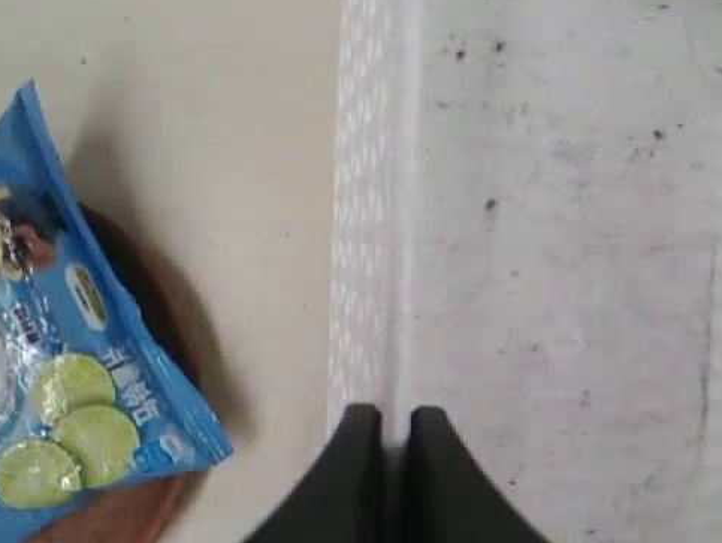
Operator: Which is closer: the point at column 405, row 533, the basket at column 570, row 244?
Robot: Between the basket at column 570, row 244 and the point at column 405, row 533, the nearer to the camera turns out to be the point at column 405, row 533.
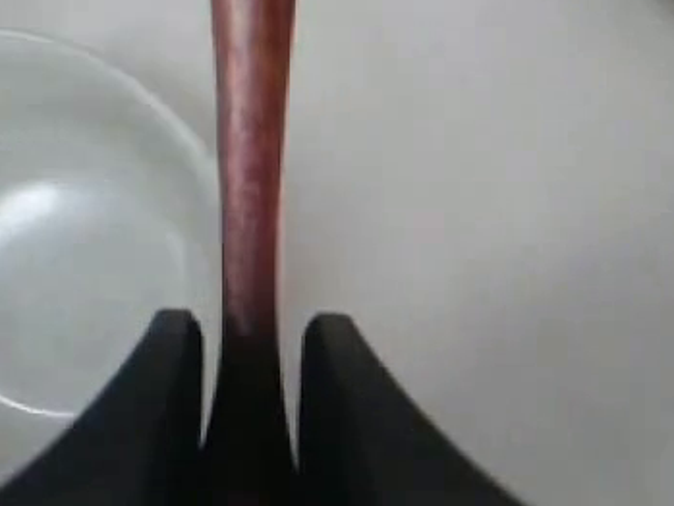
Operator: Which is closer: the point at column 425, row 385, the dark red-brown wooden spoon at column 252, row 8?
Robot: Between the dark red-brown wooden spoon at column 252, row 8 and the point at column 425, row 385, the nearer to the camera turns out to be the dark red-brown wooden spoon at column 252, row 8.
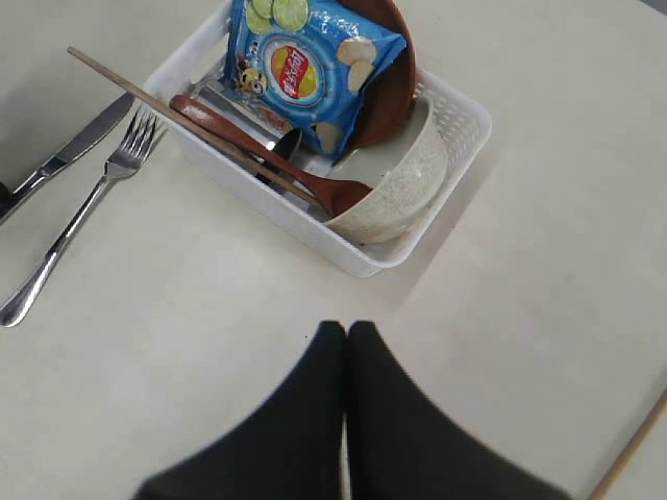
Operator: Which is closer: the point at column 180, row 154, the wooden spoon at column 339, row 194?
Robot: Between the wooden spoon at column 339, row 194 and the point at column 180, row 154, the nearer to the camera turns out to be the wooden spoon at column 339, row 194.
